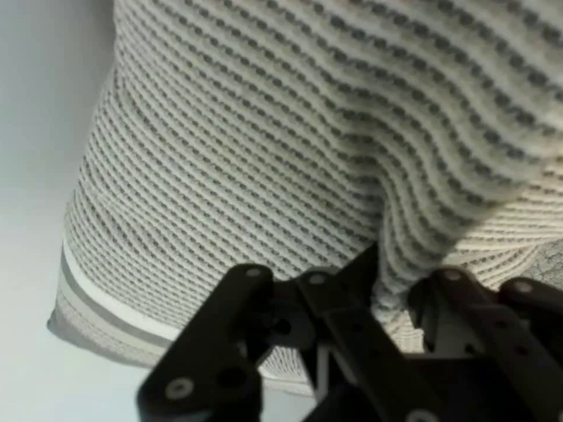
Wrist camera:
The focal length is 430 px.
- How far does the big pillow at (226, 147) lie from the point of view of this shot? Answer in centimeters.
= 16.4
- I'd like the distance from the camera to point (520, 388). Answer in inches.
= 2.9
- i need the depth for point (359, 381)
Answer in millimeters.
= 79
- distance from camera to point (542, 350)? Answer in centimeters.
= 8.5
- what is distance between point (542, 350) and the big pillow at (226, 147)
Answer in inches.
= 4.8
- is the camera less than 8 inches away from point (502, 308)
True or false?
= True.
